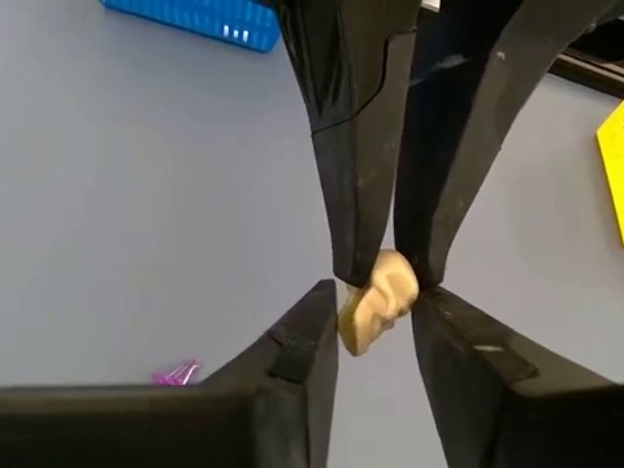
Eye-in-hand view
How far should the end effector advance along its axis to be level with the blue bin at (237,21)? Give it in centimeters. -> 23.8 centimeters
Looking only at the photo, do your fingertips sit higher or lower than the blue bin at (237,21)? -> lower
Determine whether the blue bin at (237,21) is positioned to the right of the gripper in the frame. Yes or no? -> no
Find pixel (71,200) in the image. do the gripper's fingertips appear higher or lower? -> lower
